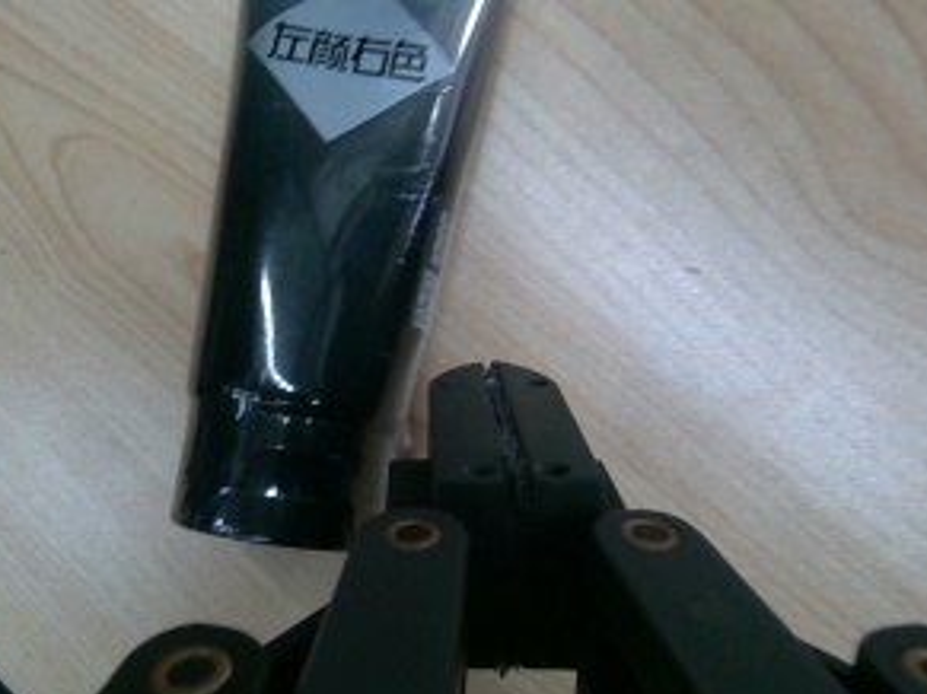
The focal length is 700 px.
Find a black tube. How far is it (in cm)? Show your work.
Position in the image: (361, 71)
Edges: (216, 249), (437, 279)
Span in pixels = sqrt((437 - 216)**2 + (279 - 249)**2) = 223 px
True span ~ 4.1 cm
Depth = focal length * true span / span in pixels = 700 * 4.1 / 223 = 12.9 cm
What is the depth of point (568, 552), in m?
0.078
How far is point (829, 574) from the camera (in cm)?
14.0
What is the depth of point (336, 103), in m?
0.127
